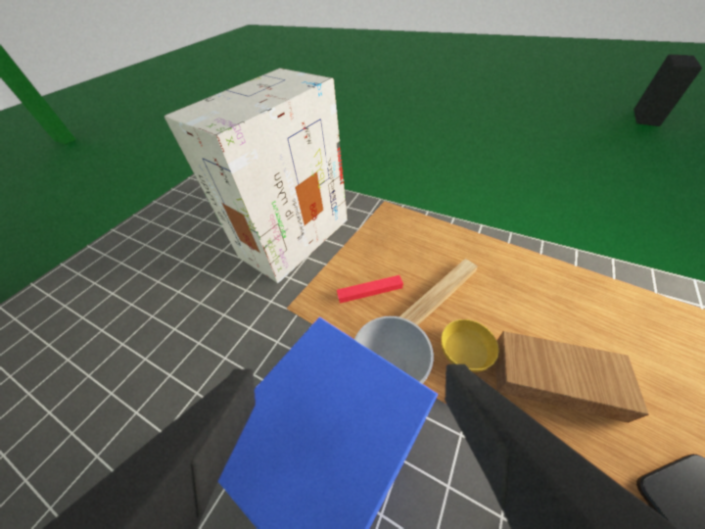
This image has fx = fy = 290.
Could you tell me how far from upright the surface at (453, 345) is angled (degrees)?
90 deg.

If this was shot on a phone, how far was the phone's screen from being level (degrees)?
41 deg.

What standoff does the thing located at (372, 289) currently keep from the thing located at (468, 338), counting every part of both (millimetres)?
86 mm.

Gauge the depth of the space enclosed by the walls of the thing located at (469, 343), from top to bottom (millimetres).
18 mm.

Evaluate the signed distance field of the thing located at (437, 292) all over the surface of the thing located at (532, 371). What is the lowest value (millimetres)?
80 mm.

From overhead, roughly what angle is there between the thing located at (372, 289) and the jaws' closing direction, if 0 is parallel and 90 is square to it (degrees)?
13 deg.

